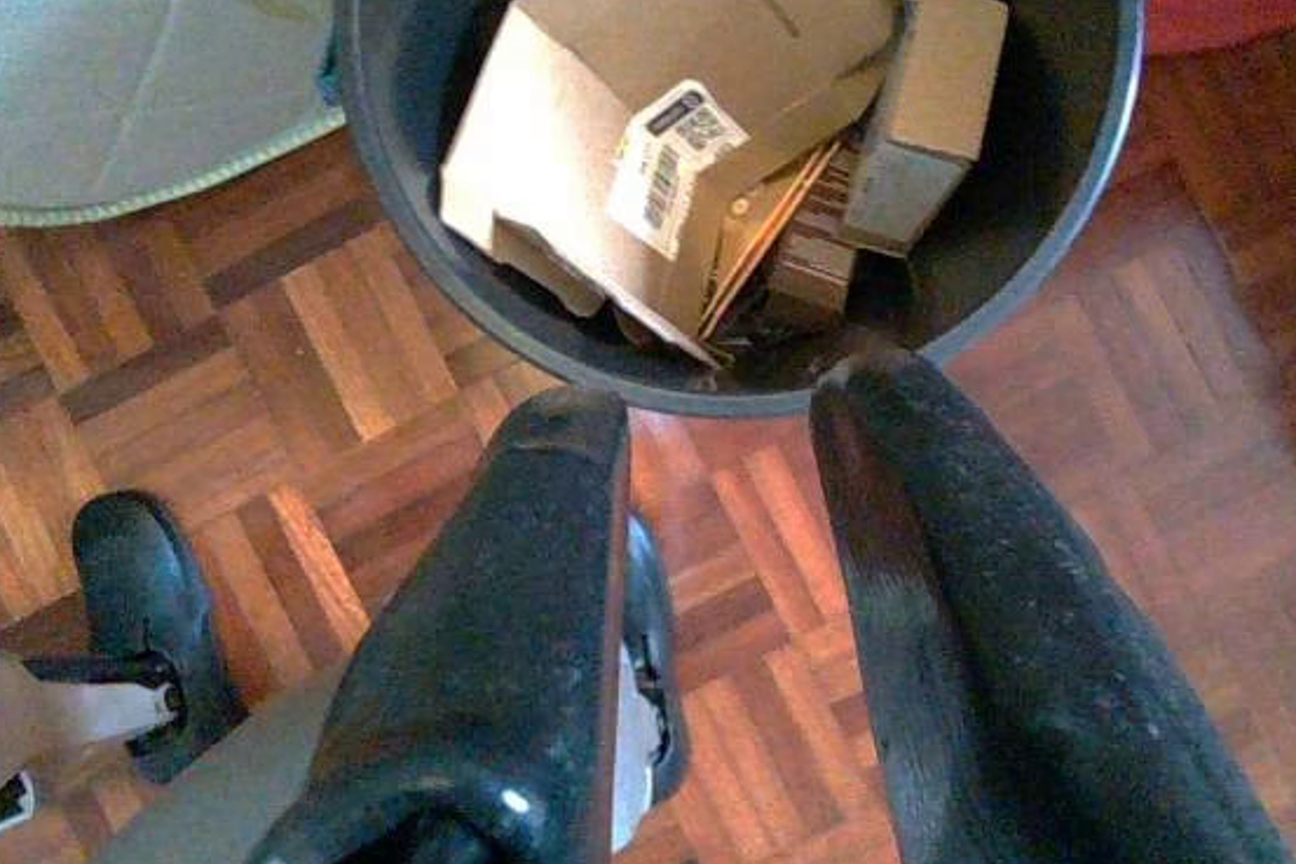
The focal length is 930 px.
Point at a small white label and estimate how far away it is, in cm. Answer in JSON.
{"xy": [683, 134], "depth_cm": 48.2}
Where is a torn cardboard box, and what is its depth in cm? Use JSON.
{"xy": [704, 40], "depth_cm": 44.3}
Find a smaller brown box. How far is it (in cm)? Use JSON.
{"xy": [922, 146], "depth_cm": 39.3}
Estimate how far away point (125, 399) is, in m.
0.640
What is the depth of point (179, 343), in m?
0.639
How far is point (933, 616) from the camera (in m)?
0.065
